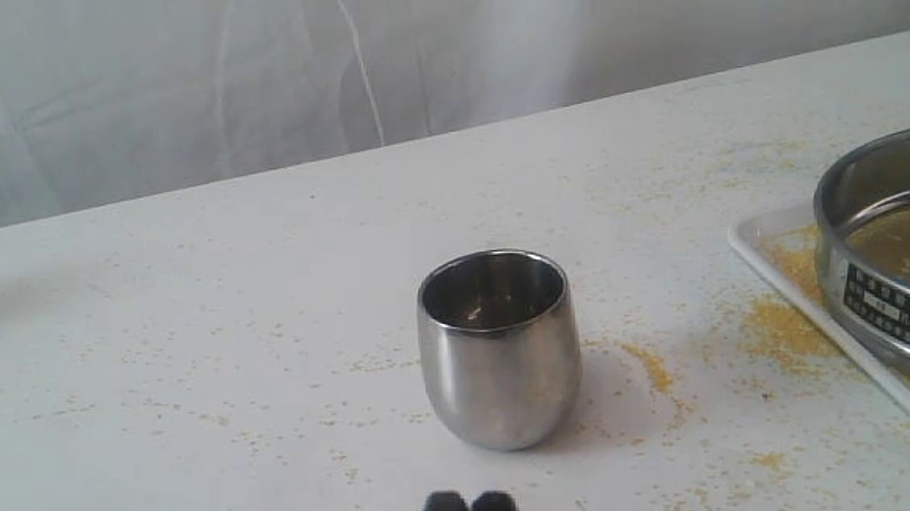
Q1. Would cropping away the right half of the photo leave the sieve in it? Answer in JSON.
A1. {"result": "no"}

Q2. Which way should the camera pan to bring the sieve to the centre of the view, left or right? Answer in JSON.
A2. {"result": "right"}

